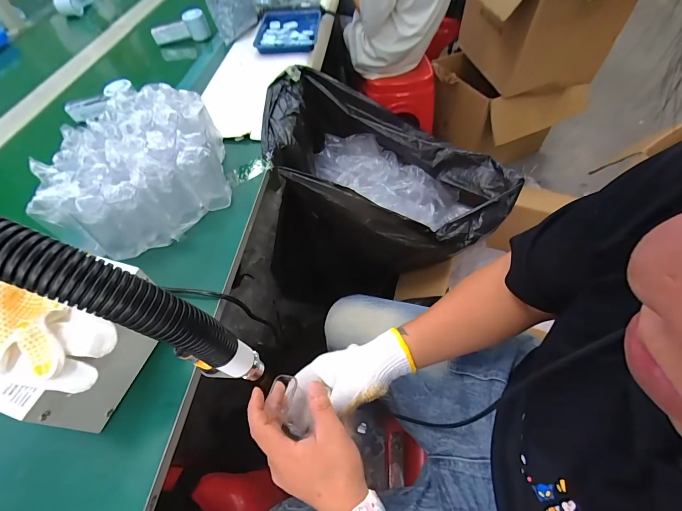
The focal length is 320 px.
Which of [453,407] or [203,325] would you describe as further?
[453,407]

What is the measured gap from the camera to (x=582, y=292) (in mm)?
273

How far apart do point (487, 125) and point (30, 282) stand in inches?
61.64

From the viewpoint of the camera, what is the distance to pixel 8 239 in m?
0.154

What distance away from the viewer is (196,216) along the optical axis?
529 millimetres

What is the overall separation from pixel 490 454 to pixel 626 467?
0.699ft

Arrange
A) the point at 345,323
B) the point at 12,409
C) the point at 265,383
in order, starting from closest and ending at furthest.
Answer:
the point at 12,409 < the point at 345,323 < the point at 265,383

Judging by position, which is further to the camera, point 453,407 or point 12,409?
point 453,407

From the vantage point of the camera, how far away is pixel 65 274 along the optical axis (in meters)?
0.163

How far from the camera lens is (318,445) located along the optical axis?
31.9 centimetres

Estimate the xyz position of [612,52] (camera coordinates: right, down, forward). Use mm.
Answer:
(1012, -757, 1196)

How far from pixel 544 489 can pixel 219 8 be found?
1163 mm

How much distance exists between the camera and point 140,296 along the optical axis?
18.3 centimetres

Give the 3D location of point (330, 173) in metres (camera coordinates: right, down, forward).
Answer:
(-0.028, -0.212, 0.827)

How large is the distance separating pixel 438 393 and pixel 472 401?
0.167ft

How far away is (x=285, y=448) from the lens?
1.030 ft

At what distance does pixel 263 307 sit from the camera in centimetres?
115.0

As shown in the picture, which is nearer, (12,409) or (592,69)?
(12,409)

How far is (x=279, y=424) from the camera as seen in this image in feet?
1.167

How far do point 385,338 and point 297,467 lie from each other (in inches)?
7.21

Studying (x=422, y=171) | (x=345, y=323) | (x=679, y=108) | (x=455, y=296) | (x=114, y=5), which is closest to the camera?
(x=455, y=296)

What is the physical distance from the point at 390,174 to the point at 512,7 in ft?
4.602

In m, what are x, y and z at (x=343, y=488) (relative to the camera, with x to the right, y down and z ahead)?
(0.002, 0.221, 0.305)
